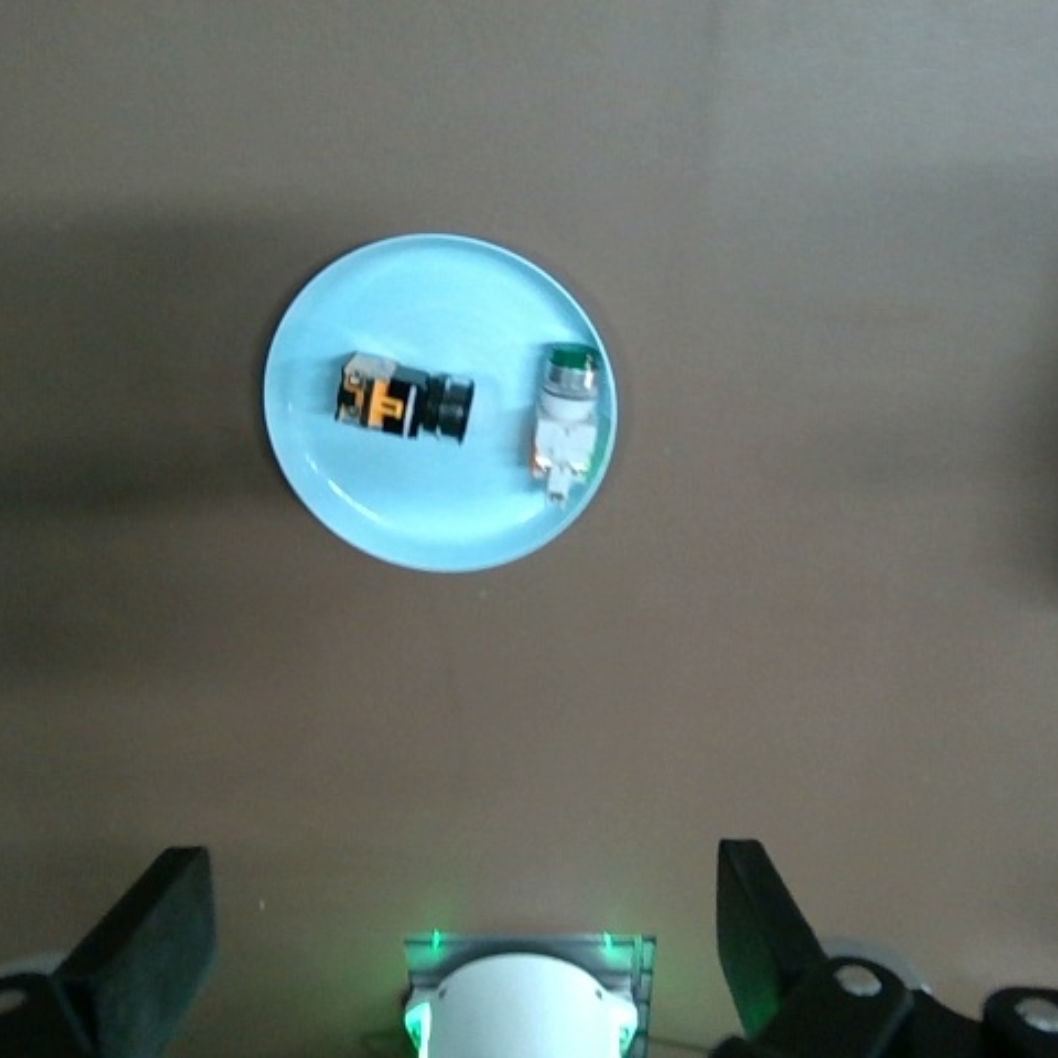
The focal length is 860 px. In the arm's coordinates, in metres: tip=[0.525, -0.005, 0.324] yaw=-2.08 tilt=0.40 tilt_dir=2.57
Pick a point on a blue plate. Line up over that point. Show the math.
Blue plate: pixel (437, 303)
Where the gripper would land: (518, 367)
Gap right in the picture ≈ -0.041 m
Gap up in the picture ≈ 0.034 m
Picture right, in the arm's axes = (cos(yaw), sin(yaw)) = (cos(-2.08), sin(-2.08)) = (-0.487, -0.873)
Picture up, in the arm's axes = (-sin(yaw), cos(yaw)) = (0.873, -0.487)
Move = gap right · picture right + gap up · picture up = -0.041 · (-0.487, -0.873) + 0.034 · (0.873, -0.487) = (0.050, 0.019) m
Target = tip + move = (0.525, -0.005) + (0.050, 0.019) = (0.575, 0.014) m
Length of the move = √(0.050² + 0.019²) = 0.053 m
Lined up before the move (within 0.02 m)? 0.053 ≥ 0.02, so no
